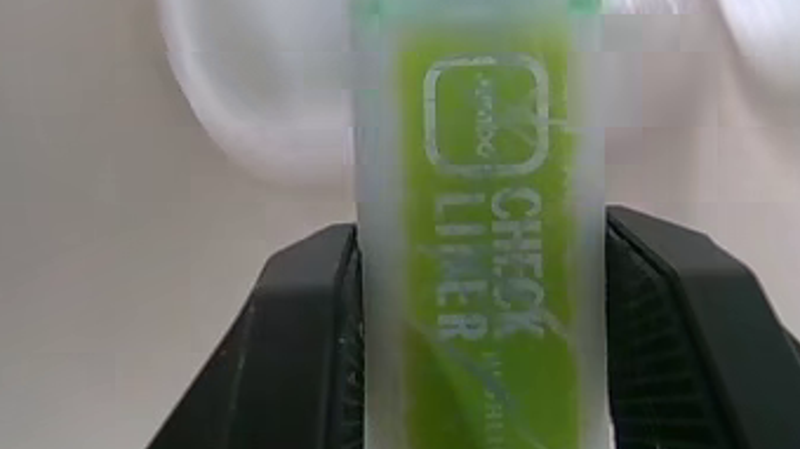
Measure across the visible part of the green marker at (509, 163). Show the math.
Actual size: about 2.2 cm
Edges: (359, 167), (602, 162)
Size in pixels = sqrt((602 - 359)^2 + (167 - 162)^2) = 243 px
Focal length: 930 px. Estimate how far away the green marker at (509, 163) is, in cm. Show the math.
Distance = focal length * actual size / size in pixels = 930 * 2.2 / 243 = 8.4 cm
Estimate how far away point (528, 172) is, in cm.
8.3
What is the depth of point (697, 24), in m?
0.149
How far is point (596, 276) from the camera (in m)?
0.085
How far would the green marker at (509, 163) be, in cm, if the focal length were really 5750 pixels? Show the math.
Distance = focal length * actual size / size in pixels = 5750 * 2.2 / 243 = 52.1 cm
